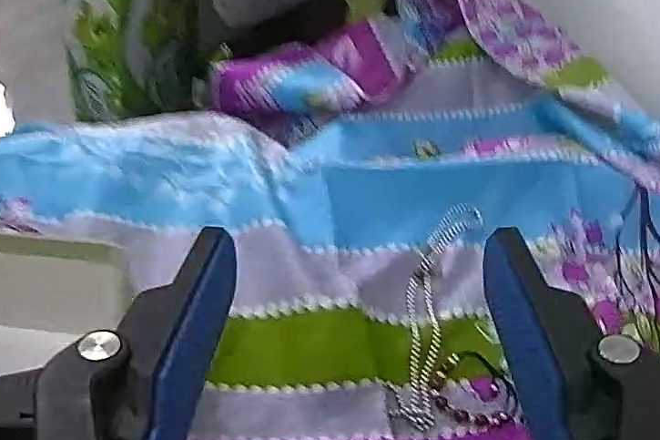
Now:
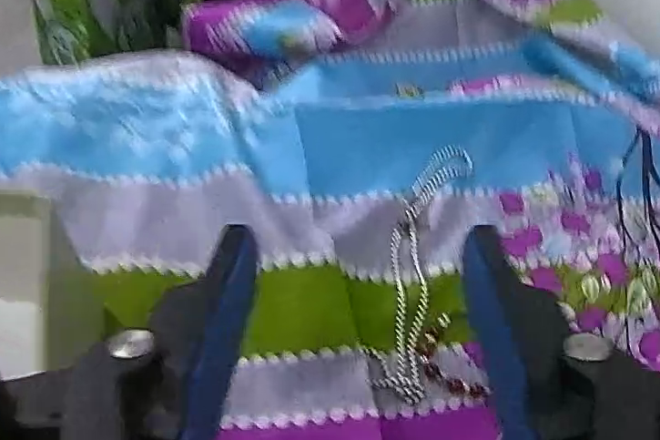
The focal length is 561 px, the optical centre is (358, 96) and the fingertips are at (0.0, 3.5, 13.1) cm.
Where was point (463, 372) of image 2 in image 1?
[469, 404]
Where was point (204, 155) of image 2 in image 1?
[242, 209]
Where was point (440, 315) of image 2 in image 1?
[449, 355]
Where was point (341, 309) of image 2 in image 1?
[362, 347]
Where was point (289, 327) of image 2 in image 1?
[316, 361]
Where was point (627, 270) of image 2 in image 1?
[622, 316]
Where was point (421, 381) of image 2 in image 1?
[432, 411]
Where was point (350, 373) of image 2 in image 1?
[370, 402]
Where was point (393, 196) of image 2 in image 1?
[410, 248]
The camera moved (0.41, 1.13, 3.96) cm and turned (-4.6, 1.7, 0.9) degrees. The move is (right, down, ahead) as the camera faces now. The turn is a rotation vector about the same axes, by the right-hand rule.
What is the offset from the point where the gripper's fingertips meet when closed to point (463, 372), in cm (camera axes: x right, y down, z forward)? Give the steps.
Match in image 1: (469, 404)
Lens distortion: too large to triangulate
Depth by eye ≈ 26.8 cm
Right of the camera ≈ 5.6 cm
Down from the camera ≈ 14.6 cm
From the fingertips = (right, down, depth) - fingertips = (5.6, 14.6, 26.8) - (0.0, 3.5, 13.1) = (5.6, 11.1, 13.7) cm
Between the fingers? no
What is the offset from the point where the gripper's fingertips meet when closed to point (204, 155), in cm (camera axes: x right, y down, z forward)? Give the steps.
Match in image 1: (242, 209)
Lens distortion: small
With the camera's turn undone = (242, 209) rotated by (4.6, -1.7, -0.9) degrees = (228, 165)
Shift in x = 228 - 204 = 24 px
Pixels from centre = 228 - 358 = -130 px
Depth = (focal length × move right - pixels from centre × move ahead) / shift = (561 × 0.41 - (-130) × 3.96) / 24 = (230.01 - (-514.8)) / 24 = 744.81 / 24 = 31.0 cm
Right of the camera ≈ -8.8 cm
Down from the camera ≈ 3.3 cm
From the fingertips = (right, down, depth) - fingertips = (-8.8, 3.3, 31.0) - (0.0, 3.5, 13.1) = (-8.8, -0.2, 17.9) cm
Between the fingers? no
